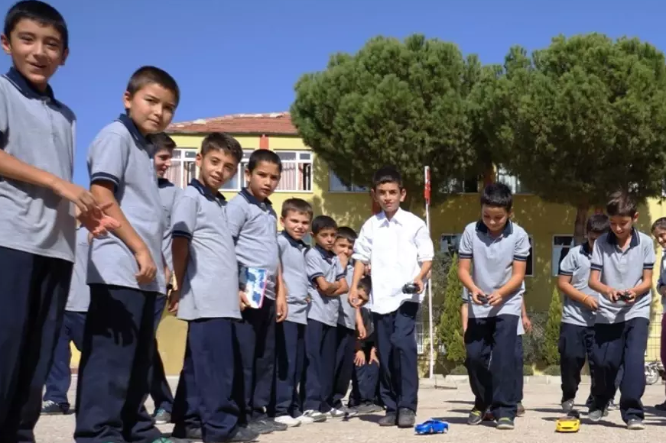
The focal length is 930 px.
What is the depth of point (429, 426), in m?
6.895
